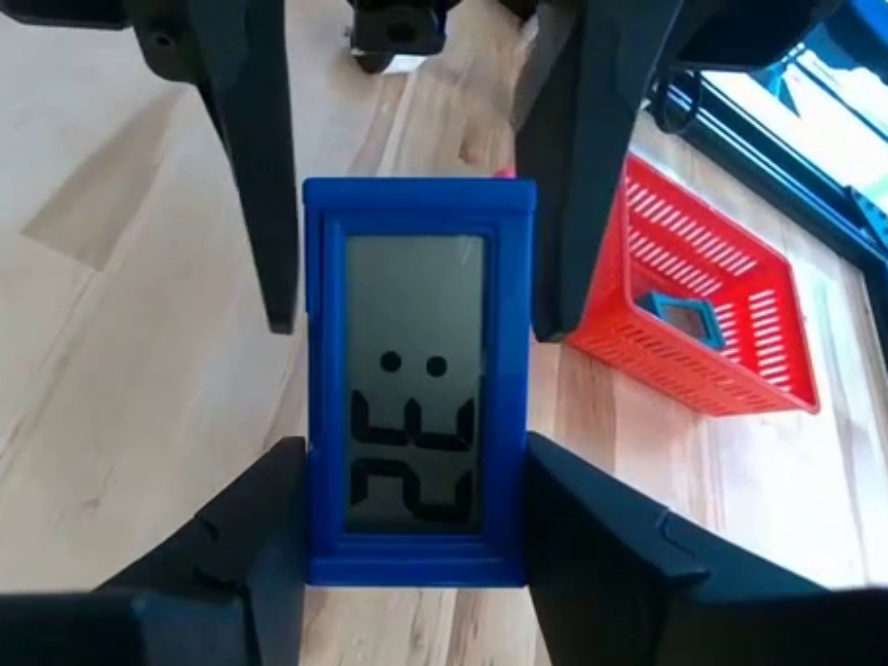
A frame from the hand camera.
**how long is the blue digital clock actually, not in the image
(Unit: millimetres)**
61 millimetres

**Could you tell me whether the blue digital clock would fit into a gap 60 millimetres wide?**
yep

